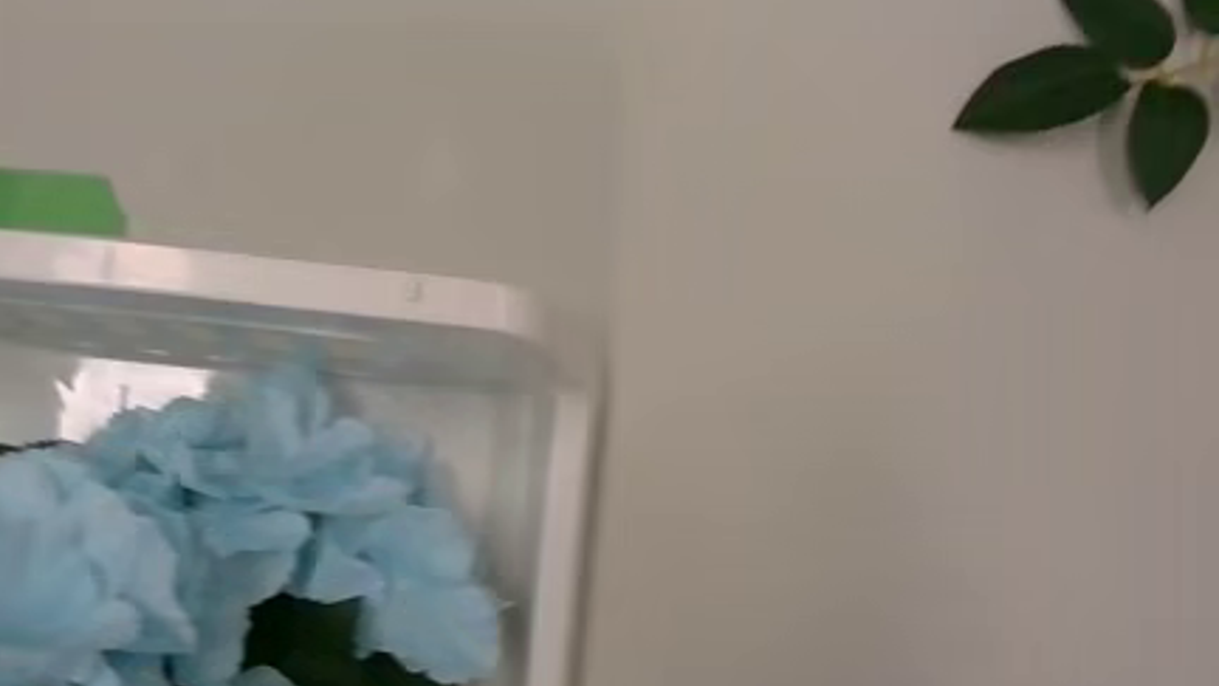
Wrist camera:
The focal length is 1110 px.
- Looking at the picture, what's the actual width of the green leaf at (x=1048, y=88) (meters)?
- 0.033 m
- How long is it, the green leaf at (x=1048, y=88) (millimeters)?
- 72 mm
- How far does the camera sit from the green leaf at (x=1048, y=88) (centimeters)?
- 47.4 cm
